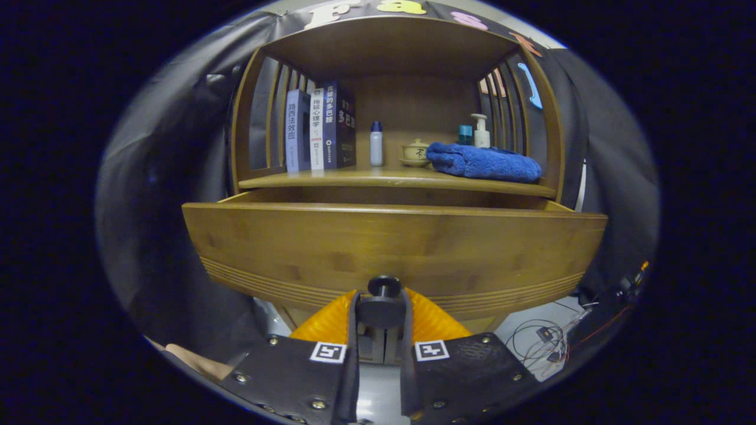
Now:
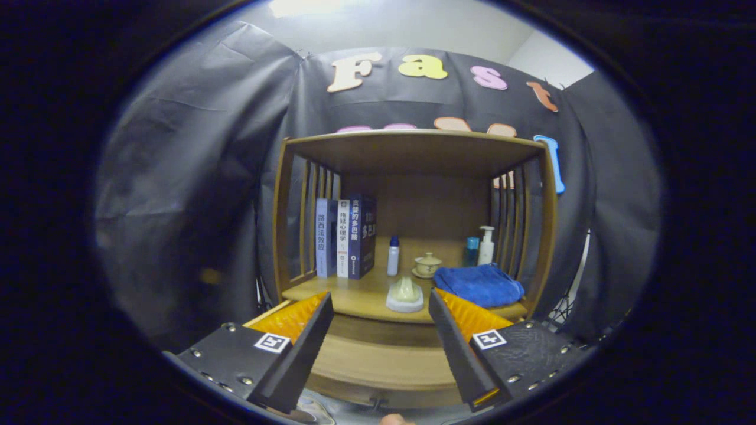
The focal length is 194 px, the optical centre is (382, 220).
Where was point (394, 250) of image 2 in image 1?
[377, 135]
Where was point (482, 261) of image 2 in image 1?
[479, 146]
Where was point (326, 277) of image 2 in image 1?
[298, 170]
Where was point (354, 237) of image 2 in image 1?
[329, 120]
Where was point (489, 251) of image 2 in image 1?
[485, 139]
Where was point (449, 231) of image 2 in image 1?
[437, 125]
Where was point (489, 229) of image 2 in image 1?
[482, 117]
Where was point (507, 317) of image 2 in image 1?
[529, 191]
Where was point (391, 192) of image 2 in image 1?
[370, 91]
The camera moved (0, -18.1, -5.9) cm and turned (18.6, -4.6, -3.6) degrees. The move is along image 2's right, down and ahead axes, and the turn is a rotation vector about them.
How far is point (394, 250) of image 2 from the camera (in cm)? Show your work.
Same point in image 1: (377, 135)
Lens distortion: too large to triangulate
Estimated depth: about 54.7 cm
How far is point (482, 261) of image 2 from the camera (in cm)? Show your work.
Same point in image 1: (479, 146)
Lens distortion: too large to triangulate
Estimated depth: about 50.7 cm
